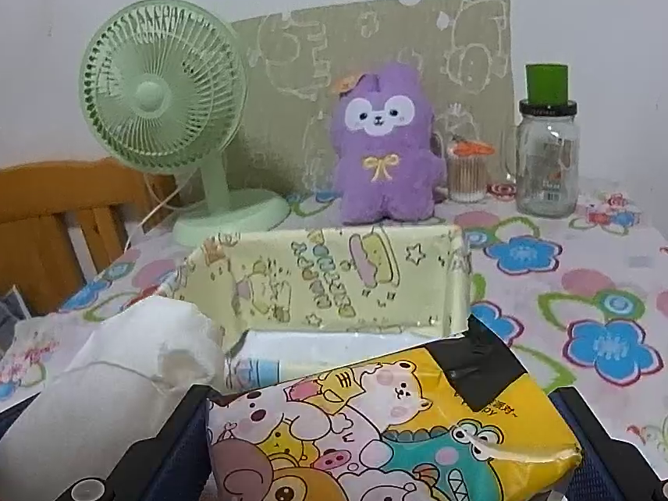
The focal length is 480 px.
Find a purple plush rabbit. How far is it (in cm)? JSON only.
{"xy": [389, 172], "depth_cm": 58.1}
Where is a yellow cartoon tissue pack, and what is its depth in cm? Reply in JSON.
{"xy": [354, 475], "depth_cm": 8.6}
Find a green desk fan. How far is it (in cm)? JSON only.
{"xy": [163, 88], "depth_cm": 46.5}
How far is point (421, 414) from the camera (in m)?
0.098
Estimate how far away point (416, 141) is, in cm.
59.2
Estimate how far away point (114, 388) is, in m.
0.124
